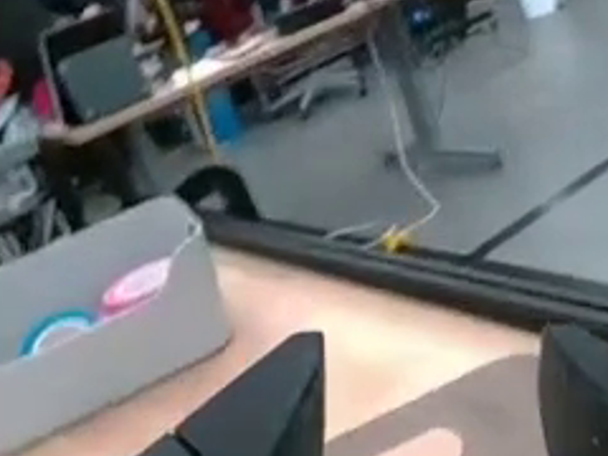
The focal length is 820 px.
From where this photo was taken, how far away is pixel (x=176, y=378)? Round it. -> 21 in.
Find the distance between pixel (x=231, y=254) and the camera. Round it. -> 29 in.
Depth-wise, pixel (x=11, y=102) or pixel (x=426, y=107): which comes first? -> Pixel (x=11, y=102).
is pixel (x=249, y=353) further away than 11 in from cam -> Yep.
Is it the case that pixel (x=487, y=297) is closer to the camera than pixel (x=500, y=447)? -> Nope.
